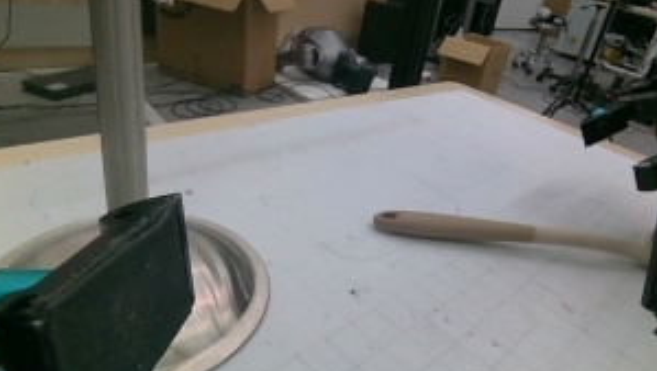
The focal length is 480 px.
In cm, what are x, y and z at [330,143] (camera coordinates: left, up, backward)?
(-0.3, 4.3, -49.7)

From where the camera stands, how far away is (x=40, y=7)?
5.684 ft

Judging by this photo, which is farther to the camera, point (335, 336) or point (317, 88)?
point (317, 88)

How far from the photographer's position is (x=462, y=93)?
749 millimetres

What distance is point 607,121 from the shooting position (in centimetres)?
38.4

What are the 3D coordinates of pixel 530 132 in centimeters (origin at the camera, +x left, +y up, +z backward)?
(-27.6, 7.2, -62.9)

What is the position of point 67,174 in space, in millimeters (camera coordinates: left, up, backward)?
(195, 8, -375)

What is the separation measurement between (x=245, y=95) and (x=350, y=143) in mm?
2022

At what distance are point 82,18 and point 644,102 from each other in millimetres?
1922

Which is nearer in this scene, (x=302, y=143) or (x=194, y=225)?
(x=194, y=225)

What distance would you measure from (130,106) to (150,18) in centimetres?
242.3

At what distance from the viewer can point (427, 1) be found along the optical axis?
5.037 ft

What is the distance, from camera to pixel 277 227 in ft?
1.153

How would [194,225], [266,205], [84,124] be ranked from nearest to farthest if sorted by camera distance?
[194,225], [266,205], [84,124]

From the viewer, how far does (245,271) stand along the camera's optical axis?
0.301 meters

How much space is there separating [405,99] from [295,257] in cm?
40.9

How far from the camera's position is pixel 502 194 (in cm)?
44.9

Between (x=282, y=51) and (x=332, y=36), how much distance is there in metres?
0.324

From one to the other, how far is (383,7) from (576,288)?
10.546ft

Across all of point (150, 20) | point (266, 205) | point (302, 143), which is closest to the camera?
point (266, 205)

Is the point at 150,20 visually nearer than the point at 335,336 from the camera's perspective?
No

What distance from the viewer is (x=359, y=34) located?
351.4 cm

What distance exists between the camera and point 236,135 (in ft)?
1.580
